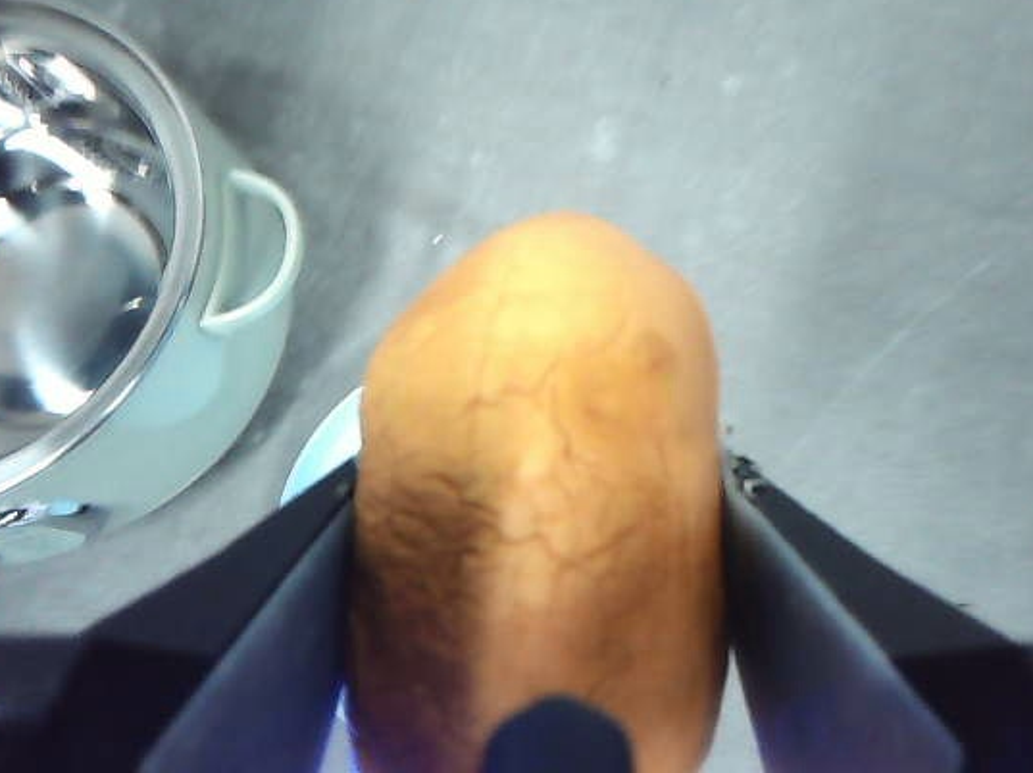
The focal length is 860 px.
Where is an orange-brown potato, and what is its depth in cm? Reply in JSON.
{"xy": [541, 372], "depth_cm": 9.6}
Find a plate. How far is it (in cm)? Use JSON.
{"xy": [322, 441], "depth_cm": 44.4}
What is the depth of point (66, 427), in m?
0.338
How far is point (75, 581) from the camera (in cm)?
44.8
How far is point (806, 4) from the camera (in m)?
0.537
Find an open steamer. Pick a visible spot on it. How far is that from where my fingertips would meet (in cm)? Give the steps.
Where the fingertips would meet: pixel (543, 476), depth ~ 13.4 cm
Open steamer: pixel (195, 391), depth ~ 38.1 cm
Ahead = object depth - fingertip depth = 38.1 - 13.4 = 24.7 cm
Right of the fingertips ~ -15.3 cm
Down from the fingertips ~ 1.0 cm
Total distance = sqrt(ahead**2 + right**2 + down**2) = sqrt(24.7**2 + (-15.3)**2 + 1.0**2) = 29.1 cm
